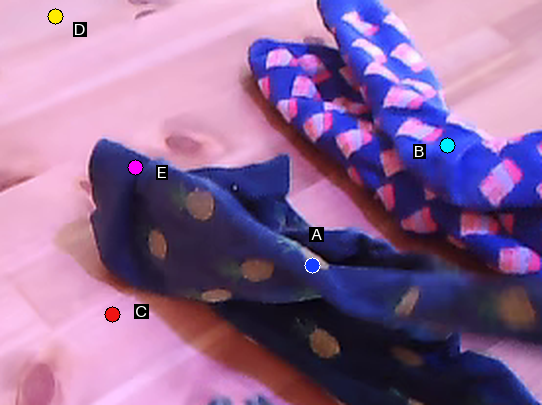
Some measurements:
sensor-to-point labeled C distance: 44.2 cm
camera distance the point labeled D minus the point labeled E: 18.5 cm
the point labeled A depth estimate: 39.0 cm
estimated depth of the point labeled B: 48.9 cm
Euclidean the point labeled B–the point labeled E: 17.6 cm
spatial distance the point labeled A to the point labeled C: 11.5 cm
